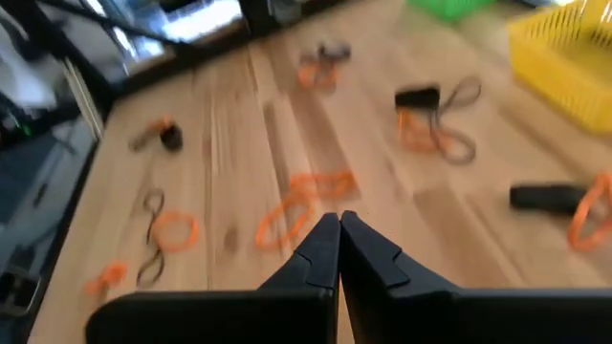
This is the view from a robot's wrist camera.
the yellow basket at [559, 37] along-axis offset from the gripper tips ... 29.5 centimetres
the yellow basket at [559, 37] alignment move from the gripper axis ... Right by 27.5 centimetres, up by 7.6 centimetres
